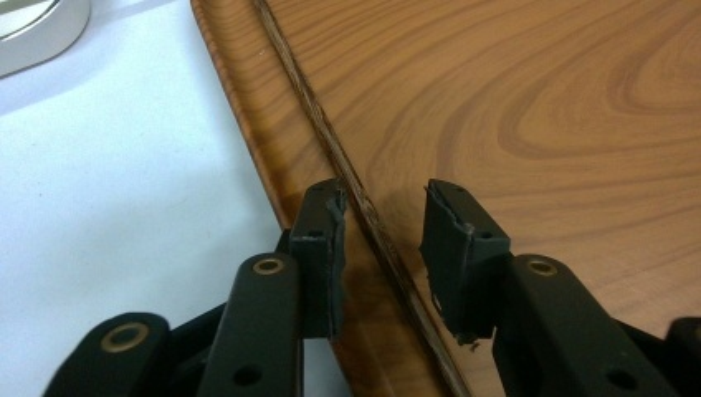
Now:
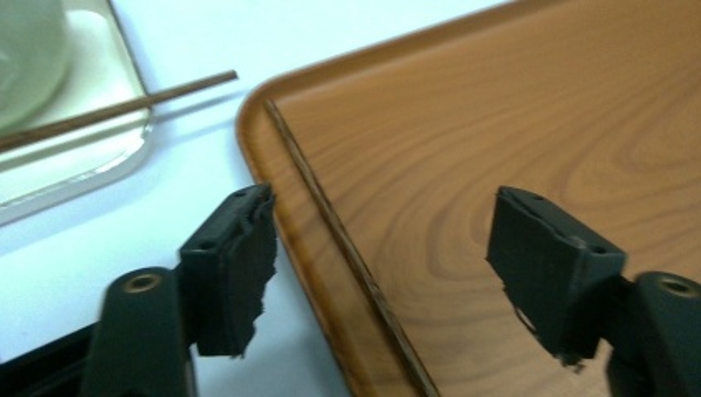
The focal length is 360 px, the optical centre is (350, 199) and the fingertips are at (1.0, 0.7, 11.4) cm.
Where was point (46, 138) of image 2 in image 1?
out of view
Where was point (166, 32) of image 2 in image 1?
out of view
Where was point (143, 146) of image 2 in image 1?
[69, 15]
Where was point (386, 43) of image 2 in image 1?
out of view
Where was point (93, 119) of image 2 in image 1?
out of view
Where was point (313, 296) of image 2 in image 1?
[281, 208]
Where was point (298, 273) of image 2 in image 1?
[264, 180]
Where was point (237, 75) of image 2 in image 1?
out of view
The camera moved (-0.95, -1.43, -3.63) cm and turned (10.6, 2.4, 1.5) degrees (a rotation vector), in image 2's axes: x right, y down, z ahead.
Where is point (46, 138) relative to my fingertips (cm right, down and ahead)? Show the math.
In image 1: out of view, so can't triangulate
Depth by eye ≈ 16.2 cm
Right of the camera = (x - centre x) × depth / focal length = (46 - 350) × 16.2 / 360 = -13.7 cm
Down from the camera = (y - centre y) × depth / focal length = (138 - 199) × 16.2 / 360 = -2.7 cm
Offset = (right, down, depth) - fingertips = (-13.7, -2.7, 16.2) - (1.0, 0.7, 11.4) = (-14.7, -3.4, 4.8) cm
Between the fingers? no
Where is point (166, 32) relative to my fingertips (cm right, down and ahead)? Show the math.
In image 1: out of view, so can't triangulate
Depth by eye ≈ 22.0 cm
Right of the camera ≈ -11.4 cm
Down from the camera ≈ -10.3 cm
Offset = (right, down, depth) - fingertips = (-11.4, -10.3, 22.0) - (1.0, 0.7, 11.4) = (-12.4, -11.0, 10.6) cm
Between the fingers? no
